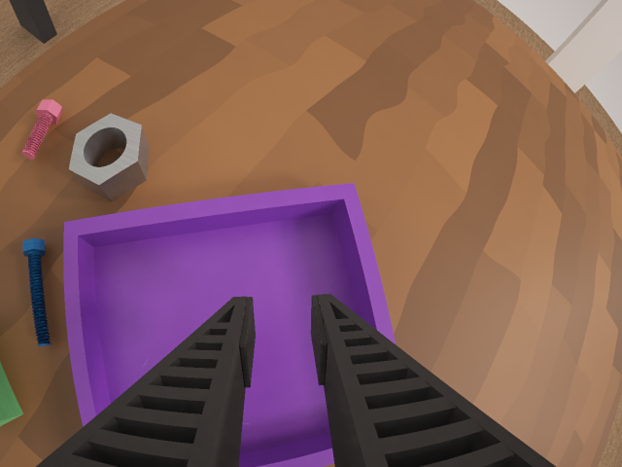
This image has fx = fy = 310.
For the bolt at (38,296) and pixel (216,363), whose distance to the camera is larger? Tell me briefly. The bolt at (38,296), I'd say.
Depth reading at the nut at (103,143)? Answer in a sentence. The camera is 0.141 m from the nut at (103,143).
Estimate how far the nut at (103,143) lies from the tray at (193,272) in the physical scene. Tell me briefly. About 0.090 m.
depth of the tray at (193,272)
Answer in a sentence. It's about 0.139 m away.
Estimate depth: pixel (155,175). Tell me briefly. Maybe 0.152 m.
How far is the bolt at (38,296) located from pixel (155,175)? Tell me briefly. Straight line: 0.089 m.
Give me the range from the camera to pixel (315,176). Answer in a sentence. Pixel (315,176) sits about 0.175 m away.
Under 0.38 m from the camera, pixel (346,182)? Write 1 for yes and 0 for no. 1
